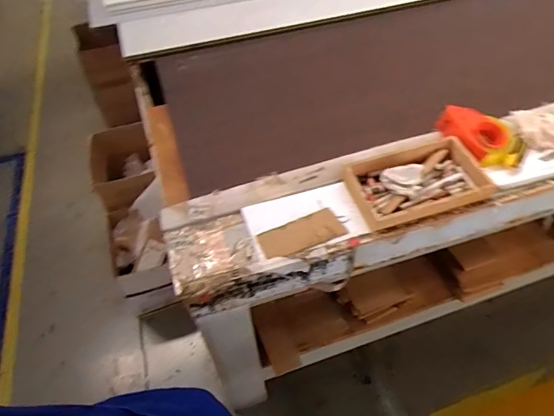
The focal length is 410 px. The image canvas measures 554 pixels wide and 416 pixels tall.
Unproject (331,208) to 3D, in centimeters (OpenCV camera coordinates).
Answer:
(12.2, 0.1, 91.2)

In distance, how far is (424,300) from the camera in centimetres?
132.8

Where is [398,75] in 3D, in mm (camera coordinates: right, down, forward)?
(541, -590, 1830)

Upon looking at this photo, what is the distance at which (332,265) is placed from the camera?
86.3 cm

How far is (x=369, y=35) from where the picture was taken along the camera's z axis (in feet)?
5.54

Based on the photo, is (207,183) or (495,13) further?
(495,13)

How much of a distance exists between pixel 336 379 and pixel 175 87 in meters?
1.13

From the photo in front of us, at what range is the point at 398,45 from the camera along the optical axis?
5.847 feet

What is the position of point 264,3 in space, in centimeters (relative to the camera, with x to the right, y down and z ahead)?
(-5.5, -92.2, 185.2)

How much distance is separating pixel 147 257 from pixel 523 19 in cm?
185.6

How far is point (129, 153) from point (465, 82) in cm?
156.7

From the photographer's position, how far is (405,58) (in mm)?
1821

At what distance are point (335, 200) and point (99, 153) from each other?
989 mm

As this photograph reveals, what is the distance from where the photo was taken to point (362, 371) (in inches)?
57.66

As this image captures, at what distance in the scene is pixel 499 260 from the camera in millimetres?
1387

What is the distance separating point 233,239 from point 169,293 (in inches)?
33.42

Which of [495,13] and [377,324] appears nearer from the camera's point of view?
[377,324]

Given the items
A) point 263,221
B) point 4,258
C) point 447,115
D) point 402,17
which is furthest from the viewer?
point 402,17

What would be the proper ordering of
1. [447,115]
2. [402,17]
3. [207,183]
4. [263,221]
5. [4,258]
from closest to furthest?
[263,221] → [447,115] → [207,183] → [4,258] → [402,17]

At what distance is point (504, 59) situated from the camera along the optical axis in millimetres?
1874

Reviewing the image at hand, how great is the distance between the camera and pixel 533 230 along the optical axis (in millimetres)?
1376

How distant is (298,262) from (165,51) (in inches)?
34.79

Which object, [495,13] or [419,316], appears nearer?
[419,316]
